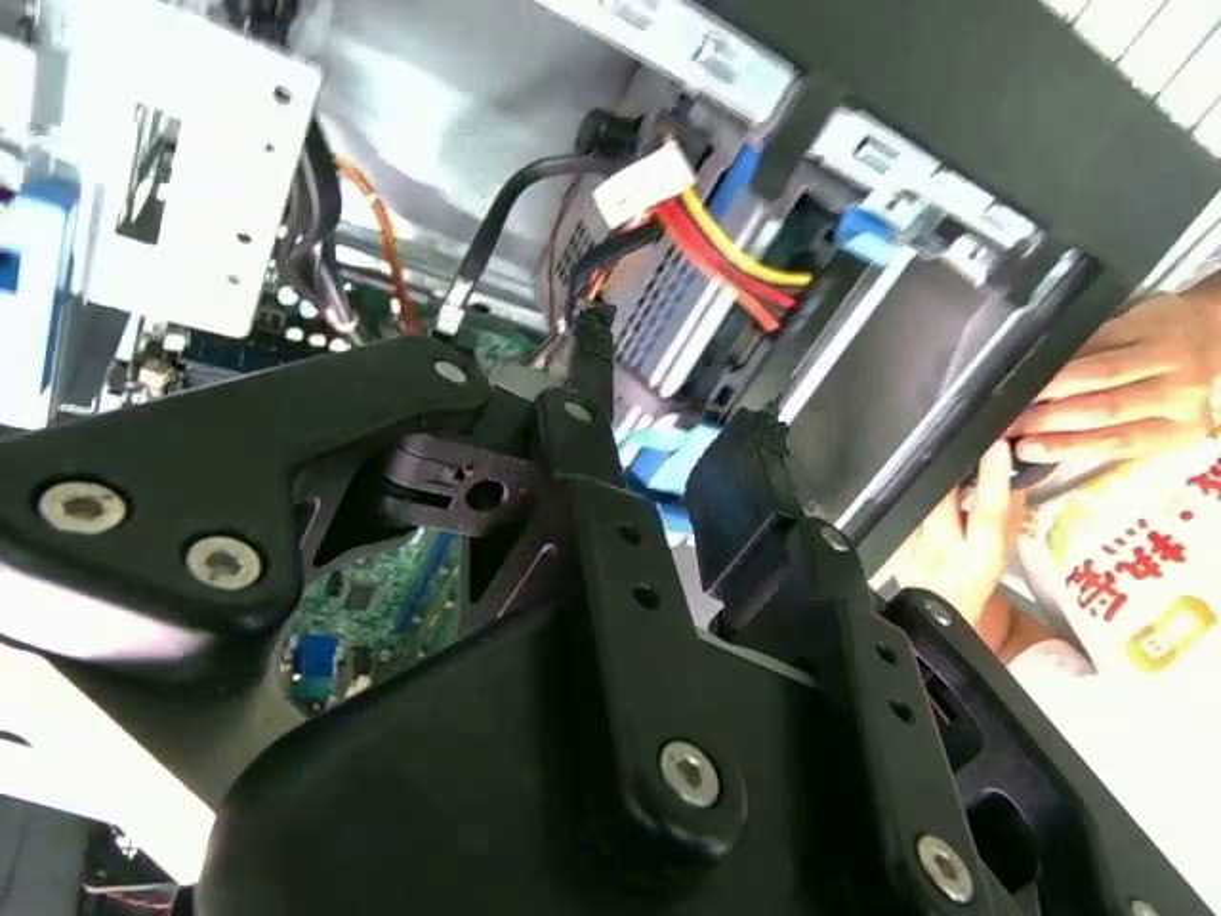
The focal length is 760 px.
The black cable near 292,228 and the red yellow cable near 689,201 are 0.108 m apart.
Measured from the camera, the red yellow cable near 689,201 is 0.197 m away.
